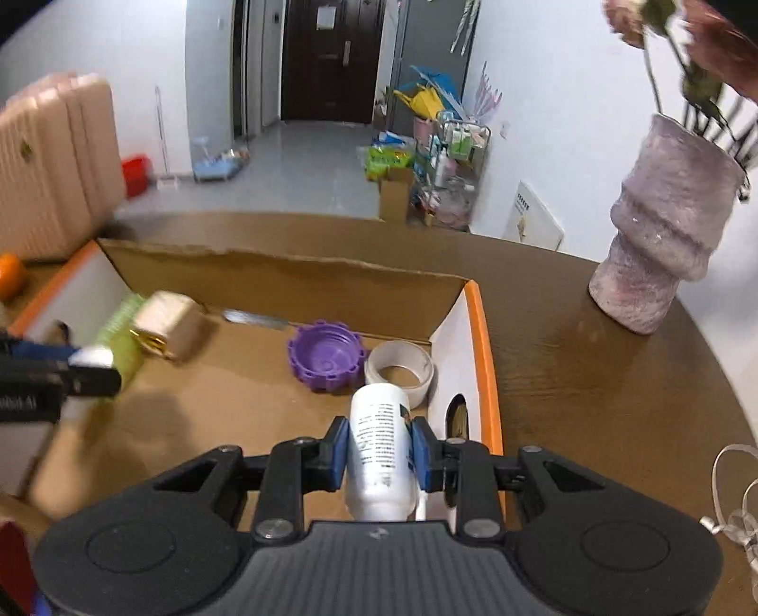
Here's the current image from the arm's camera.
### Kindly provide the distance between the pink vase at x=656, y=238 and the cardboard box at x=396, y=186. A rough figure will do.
1725 millimetres.

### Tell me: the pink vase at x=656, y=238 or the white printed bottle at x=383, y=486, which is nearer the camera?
The white printed bottle.

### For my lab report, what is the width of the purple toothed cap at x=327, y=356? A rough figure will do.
52 millimetres.

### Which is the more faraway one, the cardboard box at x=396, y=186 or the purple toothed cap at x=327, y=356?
The cardboard box.

